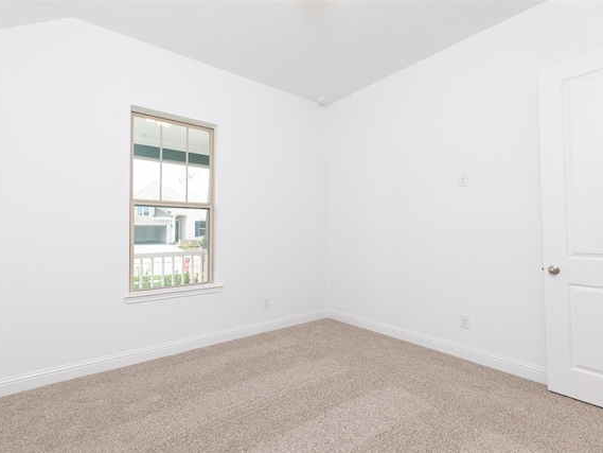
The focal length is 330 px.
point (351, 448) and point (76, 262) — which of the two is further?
point (76, 262)

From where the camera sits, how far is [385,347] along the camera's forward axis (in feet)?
10.4

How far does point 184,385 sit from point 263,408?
68 cm

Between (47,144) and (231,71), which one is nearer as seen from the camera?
(47,144)

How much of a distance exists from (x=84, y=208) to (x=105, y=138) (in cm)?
60

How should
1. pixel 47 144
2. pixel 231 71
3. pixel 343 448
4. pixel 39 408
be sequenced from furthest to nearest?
pixel 231 71 > pixel 47 144 > pixel 39 408 > pixel 343 448

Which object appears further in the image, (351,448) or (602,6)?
(602,6)

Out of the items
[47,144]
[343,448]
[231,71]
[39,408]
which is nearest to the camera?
[343,448]

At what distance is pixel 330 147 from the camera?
4262mm

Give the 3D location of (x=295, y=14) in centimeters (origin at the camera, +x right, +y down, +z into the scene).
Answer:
(-5, -167, 257)

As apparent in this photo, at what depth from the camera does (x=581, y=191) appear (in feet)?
7.27

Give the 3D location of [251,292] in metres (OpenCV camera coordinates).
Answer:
(-0.55, 0.72, 3.56)

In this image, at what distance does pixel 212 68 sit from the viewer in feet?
10.8

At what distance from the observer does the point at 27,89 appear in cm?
229

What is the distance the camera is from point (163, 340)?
292 cm

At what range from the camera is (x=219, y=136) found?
3.35 meters

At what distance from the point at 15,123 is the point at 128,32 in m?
1.17

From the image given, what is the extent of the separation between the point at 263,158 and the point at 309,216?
0.94m

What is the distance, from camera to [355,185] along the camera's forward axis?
393 cm

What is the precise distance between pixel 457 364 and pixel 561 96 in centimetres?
216

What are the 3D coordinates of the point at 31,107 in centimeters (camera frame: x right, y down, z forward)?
(-197, -87, 231)

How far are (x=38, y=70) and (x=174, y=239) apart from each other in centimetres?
168

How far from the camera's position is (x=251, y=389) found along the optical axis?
2298mm
